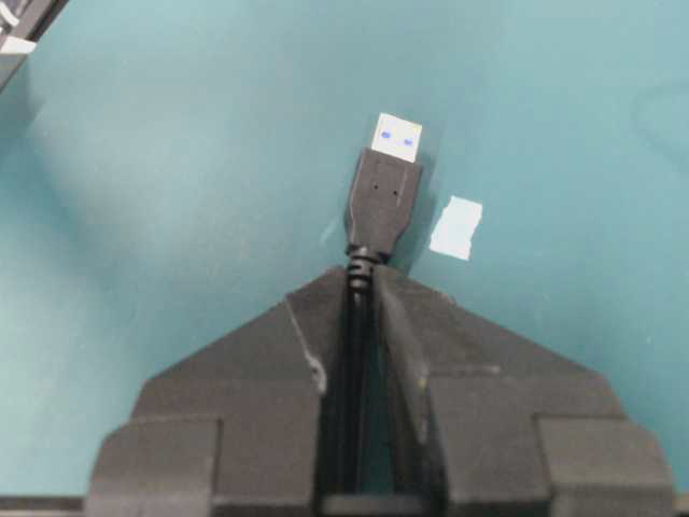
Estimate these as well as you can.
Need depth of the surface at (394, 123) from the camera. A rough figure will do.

~16 centimeters

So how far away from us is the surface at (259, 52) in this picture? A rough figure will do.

~16 centimeters

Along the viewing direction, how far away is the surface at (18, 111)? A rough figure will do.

~15 centimeters

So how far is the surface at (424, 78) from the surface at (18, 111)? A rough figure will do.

~9 centimeters

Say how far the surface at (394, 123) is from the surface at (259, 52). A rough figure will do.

~3 centimeters

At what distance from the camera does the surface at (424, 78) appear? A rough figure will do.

~16 centimeters

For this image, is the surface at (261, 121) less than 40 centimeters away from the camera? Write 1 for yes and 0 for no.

1

